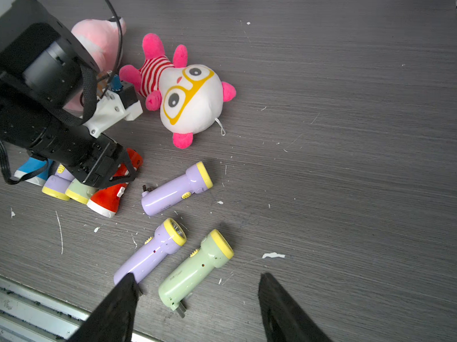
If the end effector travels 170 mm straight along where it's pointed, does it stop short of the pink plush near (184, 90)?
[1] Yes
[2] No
1
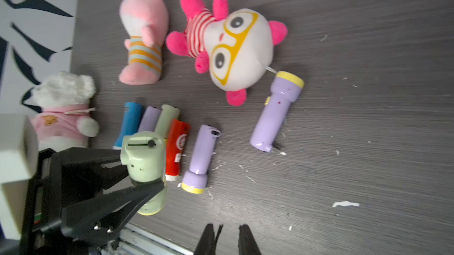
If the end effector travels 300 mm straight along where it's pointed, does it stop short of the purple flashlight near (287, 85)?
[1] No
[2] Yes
1
